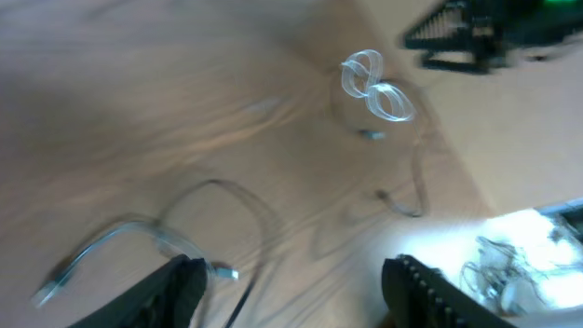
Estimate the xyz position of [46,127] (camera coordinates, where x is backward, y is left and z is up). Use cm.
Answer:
(-34.7, 28.1, 4.2)

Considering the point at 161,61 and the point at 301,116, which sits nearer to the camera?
the point at 161,61

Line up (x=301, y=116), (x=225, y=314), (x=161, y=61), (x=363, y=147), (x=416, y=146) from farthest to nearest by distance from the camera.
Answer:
(x=416, y=146) > (x=363, y=147) > (x=301, y=116) > (x=161, y=61) > (x=225, y=314)

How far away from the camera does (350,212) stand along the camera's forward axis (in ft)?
1.780

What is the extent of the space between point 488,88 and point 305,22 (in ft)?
1.530

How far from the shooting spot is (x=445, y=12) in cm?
30.2

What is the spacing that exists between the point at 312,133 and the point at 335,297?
283mm

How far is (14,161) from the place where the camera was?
0.320 metres

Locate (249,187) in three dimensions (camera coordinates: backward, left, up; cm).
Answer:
(-45.4, 6.3, -3.6)

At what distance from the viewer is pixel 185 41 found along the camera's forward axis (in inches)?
19.44

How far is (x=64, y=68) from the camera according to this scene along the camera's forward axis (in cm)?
38.1

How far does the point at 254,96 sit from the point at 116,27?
0.224 m

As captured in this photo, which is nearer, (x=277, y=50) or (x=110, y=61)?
(x=110, y=61)

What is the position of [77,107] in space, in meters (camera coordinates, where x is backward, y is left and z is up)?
(-0.372, 0.263, 0.069)

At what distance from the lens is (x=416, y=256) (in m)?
0.592

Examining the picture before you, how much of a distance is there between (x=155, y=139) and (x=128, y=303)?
37.9 centimetres

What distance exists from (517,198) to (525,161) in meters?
0.103

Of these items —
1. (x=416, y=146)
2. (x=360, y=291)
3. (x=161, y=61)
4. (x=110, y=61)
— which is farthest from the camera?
(x=416, y=146)

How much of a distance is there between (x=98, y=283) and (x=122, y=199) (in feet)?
0.307

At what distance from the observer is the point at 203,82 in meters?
0.482

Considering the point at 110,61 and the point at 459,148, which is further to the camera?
the point at 459,148

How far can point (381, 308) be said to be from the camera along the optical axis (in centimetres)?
49.9

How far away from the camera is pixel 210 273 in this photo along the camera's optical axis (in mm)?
381
